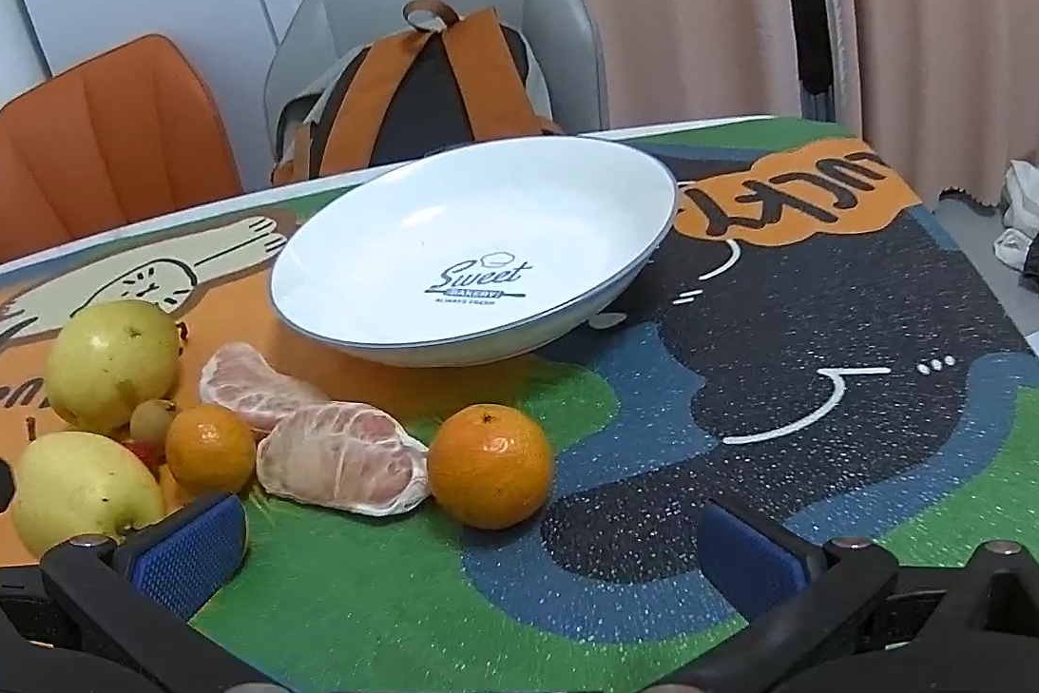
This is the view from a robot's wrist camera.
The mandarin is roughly 42 millimetres across.
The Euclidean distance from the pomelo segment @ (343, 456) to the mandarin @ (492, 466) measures 65 millimetres.
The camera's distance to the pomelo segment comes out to 257 millimetres.
